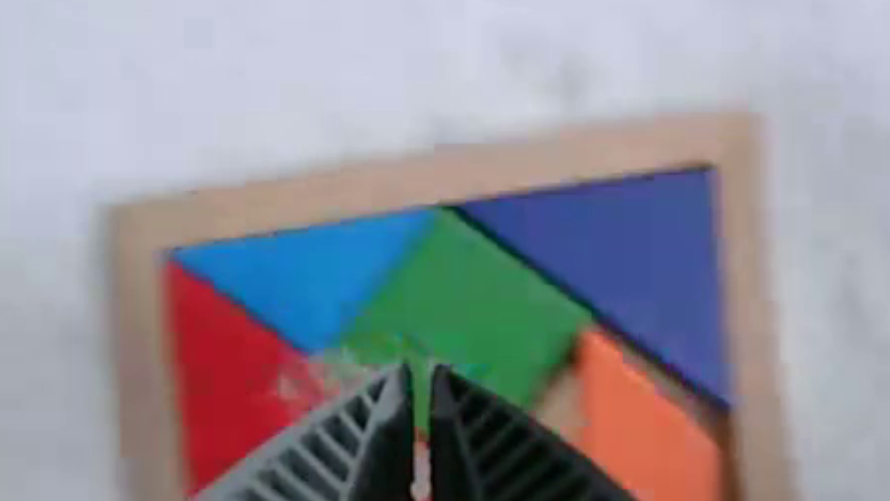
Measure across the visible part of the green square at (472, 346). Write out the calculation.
True span ≈ 3.5 cm
Opposite edges: (386, 281), (536, 394)
Apparent span = √((536 − 386)² + (394 − 281)²) = 188 px
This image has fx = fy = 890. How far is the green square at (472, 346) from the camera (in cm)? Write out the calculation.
Distance = focal length × true span ÷ apparent span = 890 × 3.5 ÷ 188 = 16.6 cm
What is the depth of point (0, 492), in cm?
16.5
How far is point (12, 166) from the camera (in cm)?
16.5
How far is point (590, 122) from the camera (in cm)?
16.8
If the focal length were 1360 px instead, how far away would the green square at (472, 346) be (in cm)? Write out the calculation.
Distance = focal length × true span ÷ apparent span = 1360 × 3.5 ÷ 188 = 25.3 cm
